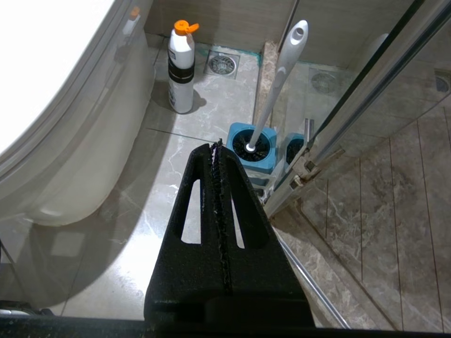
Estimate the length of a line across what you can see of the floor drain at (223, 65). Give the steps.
Real size ≈ 7.5 cm
Opposite edges: (209, 65), (235, 65)
Size in pixels = 235 − 209 = 26 px
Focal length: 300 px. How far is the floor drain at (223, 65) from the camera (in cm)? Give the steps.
Depth = focal length × real size / size in pixels = 300 × 7.5 / 26 = 86.5 cm
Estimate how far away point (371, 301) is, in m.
0.575
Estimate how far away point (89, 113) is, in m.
0.420
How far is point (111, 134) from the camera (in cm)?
65.0
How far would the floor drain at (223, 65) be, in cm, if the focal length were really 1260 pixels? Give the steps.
Depth = focal length × real size / size in pixels = 1260 × 7.5 / 26 = 363.5 cm
